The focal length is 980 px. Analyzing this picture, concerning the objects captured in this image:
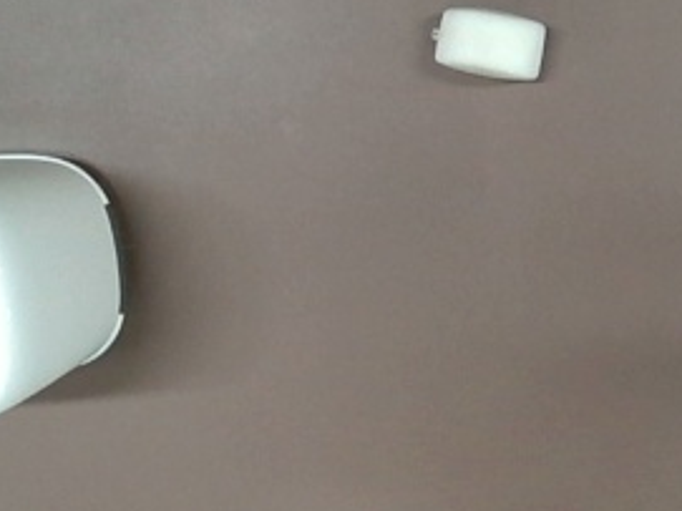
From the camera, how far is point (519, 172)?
60.2 centimetres

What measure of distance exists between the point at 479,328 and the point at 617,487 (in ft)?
0.462

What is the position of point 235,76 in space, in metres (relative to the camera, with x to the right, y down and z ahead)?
(-0.064, -0.111, 0.616)

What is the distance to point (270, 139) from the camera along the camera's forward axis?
0.619m

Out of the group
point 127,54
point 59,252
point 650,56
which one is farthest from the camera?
point 127,54

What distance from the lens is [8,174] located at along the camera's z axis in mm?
561

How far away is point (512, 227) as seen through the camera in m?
0.608

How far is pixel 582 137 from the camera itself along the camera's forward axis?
0.594 m

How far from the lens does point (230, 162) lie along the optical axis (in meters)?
0.624

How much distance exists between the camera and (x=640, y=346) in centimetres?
60.9

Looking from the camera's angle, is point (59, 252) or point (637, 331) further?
point (637, 331)

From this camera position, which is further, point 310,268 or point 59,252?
point 310,268

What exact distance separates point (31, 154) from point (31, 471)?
0.211 m

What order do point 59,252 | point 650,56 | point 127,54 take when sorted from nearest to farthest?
1. point 59,252
2. point 650,56
3. point 127,54

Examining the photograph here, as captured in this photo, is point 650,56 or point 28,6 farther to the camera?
point 28,6

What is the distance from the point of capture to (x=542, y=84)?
1.946 feet

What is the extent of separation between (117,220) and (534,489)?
322mm

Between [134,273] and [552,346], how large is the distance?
10.72 inches

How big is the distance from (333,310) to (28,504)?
0.248 meters

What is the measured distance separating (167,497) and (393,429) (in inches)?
6.29

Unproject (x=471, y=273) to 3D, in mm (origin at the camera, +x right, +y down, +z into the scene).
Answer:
(84, 11, 616)

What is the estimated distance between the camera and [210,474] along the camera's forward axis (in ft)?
2.156

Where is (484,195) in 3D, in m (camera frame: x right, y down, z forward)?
(0.091, -0.038, 0.607)
